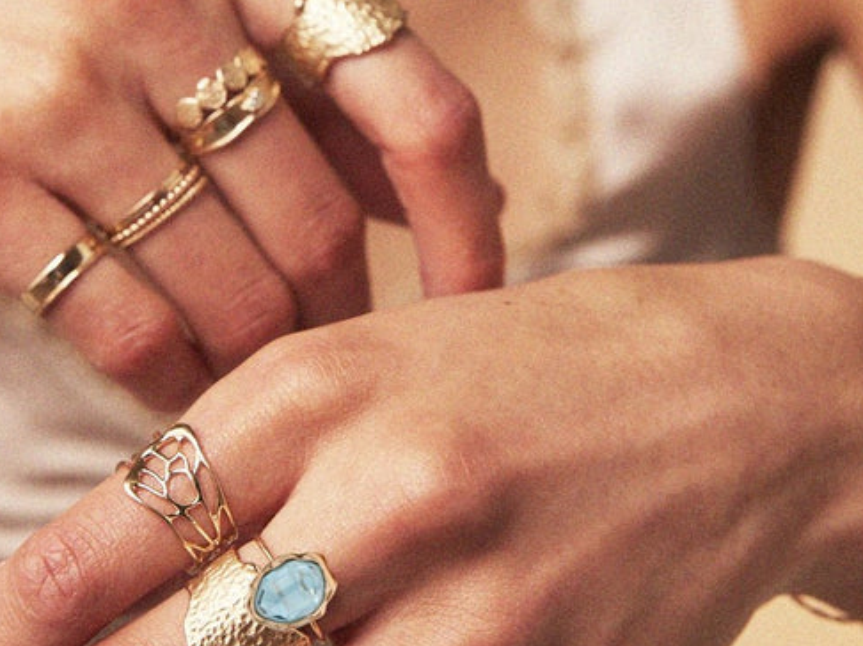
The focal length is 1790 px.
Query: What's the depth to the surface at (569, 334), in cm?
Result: 29 cm
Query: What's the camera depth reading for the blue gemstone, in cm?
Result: 26 cm
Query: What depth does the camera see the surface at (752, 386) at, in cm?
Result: 30 cm
